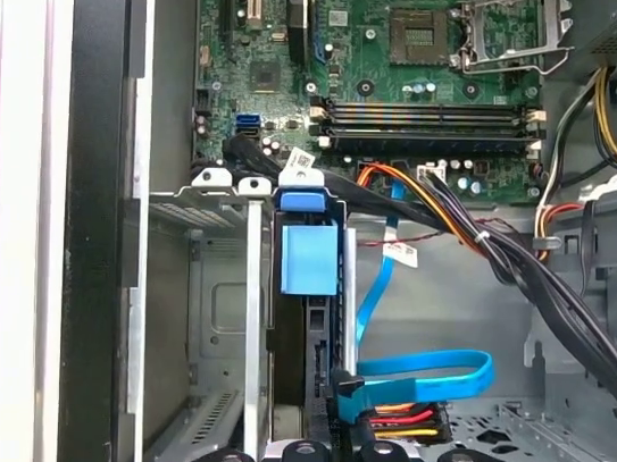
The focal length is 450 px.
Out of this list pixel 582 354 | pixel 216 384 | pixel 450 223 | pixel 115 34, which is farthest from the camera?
pixel 216 384

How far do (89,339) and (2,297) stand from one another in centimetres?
22.9

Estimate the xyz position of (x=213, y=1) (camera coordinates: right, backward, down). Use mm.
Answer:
(-68, -326, -164)

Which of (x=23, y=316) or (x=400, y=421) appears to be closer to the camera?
(x=400, y=421)

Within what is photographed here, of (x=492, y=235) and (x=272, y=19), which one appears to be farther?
(x=272, y=19)

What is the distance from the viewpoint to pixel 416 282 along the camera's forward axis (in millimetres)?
330

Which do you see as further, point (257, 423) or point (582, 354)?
point (582, 354)

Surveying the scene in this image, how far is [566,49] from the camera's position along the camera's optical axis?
298 mm

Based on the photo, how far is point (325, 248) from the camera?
172mm

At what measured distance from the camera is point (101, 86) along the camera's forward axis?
159 millimetres

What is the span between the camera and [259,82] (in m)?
0.32

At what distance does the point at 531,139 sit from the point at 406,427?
0.21 m

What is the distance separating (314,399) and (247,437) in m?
0.03

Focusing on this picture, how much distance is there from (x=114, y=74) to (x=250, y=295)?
93 millimetres

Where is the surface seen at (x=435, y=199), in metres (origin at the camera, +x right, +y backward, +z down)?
(0.074, -0.263, -0.018)

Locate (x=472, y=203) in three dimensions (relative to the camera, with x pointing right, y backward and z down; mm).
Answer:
(116, -318, -19)

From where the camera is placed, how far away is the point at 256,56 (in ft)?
1.06

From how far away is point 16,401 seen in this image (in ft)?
1.04

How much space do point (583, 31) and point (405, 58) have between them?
0.366 ft

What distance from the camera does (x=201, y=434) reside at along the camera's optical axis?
0.22 metres

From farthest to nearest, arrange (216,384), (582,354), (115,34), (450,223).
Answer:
(216,384) → (450,223) → (582,354) → (115,34)

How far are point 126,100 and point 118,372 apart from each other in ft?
0.32

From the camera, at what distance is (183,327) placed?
0.986ft
